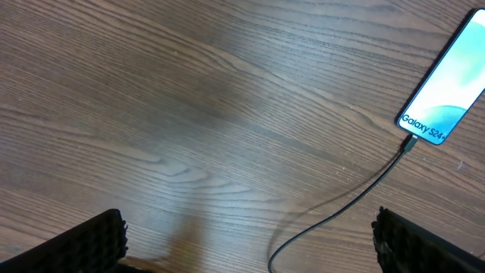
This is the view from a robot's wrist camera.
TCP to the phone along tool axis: 23.3cm
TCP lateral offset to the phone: 26.2cm to the right
